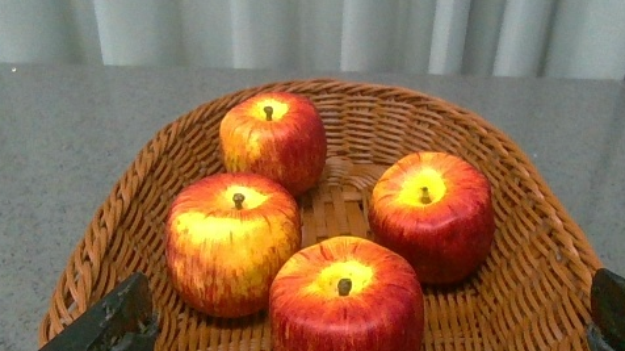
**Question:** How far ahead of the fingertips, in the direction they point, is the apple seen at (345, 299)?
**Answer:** 75 mm

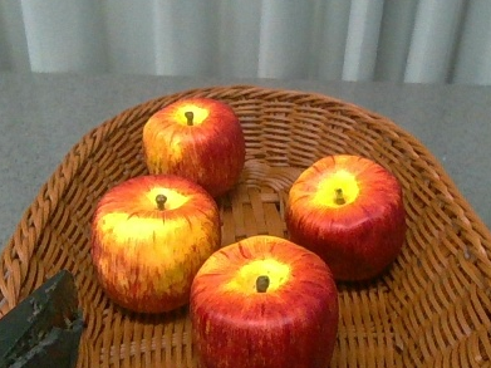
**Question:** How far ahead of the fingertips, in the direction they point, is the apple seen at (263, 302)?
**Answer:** 72 mm

